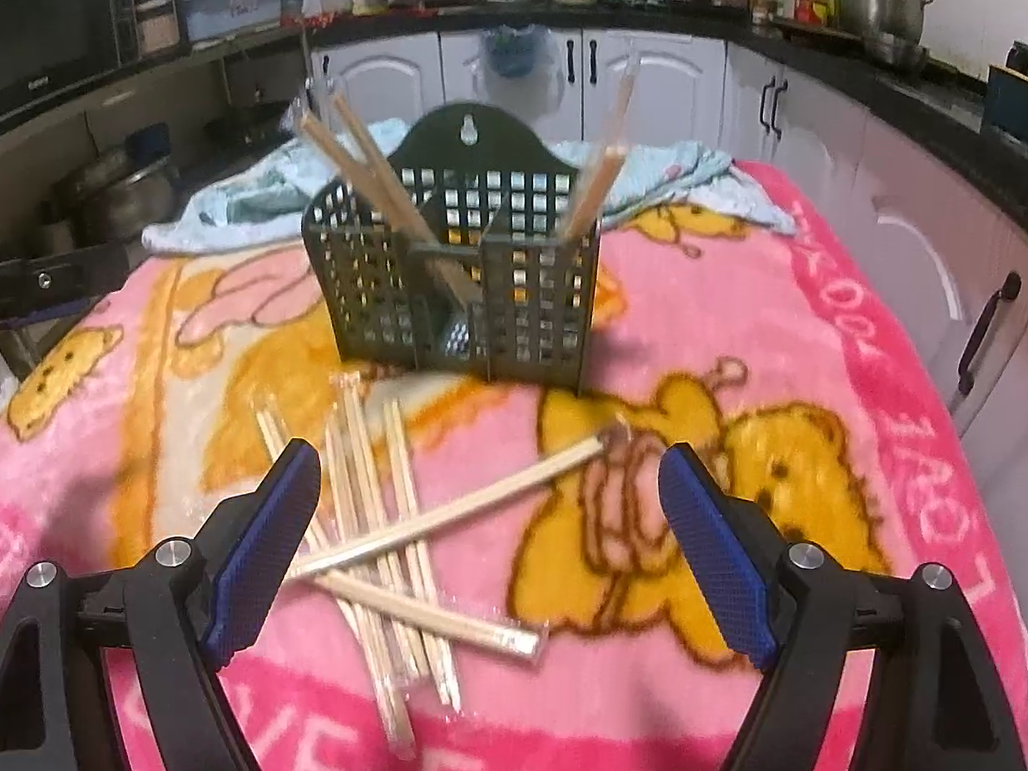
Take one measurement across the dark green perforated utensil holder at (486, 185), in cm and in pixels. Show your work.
True size ≈ 17.3 cm
Edge pixels: (435, 369), (467, 103)
Apparent size = √((467 - 435)² + (369 - 103)²) = 268 px
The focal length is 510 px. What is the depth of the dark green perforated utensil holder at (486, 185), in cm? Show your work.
Depth = focal length × true size / apparent size = 510 × 17.3 / 268 = 32.9 cm
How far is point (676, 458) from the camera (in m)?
0.109
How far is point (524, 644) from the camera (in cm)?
17.7
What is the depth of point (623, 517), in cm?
24.3
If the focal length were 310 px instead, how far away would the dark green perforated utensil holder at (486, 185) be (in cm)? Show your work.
Depth = focal length × true size / apparent size = 310 × 17.3 / 268 = 20.0 cm
